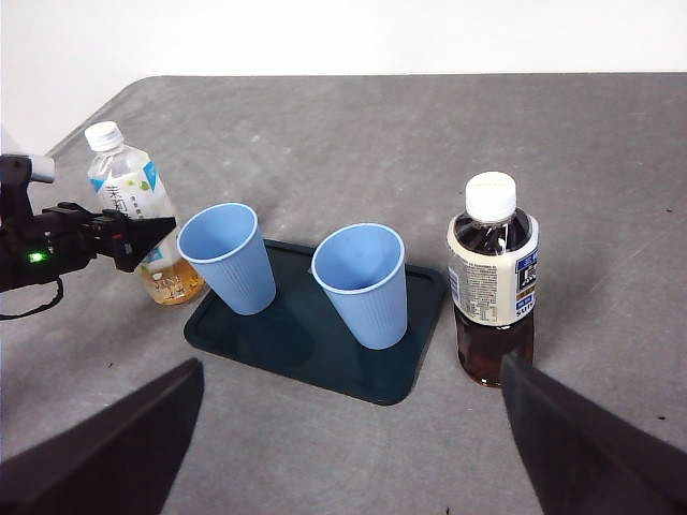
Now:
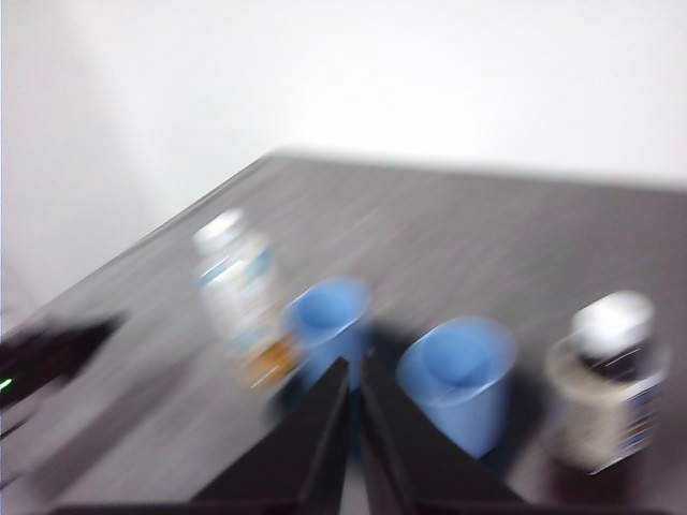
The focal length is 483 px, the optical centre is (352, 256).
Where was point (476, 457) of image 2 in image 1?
[386, 351]
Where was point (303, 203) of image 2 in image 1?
[188, 127]
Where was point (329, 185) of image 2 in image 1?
[214, 104]
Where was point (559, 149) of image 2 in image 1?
[445, 42]
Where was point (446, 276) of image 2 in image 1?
[345, 185]
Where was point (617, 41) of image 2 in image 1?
out of view
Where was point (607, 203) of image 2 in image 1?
[492, 93]
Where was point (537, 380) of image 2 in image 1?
[437, 271]
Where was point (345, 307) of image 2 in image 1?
[241, 228]
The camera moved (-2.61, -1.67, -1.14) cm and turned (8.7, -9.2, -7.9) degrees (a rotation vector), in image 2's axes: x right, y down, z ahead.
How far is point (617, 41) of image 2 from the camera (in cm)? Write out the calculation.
Same point in image 1: out of view, so can't triangulate
Estimated depth ≈ 64.4 cm
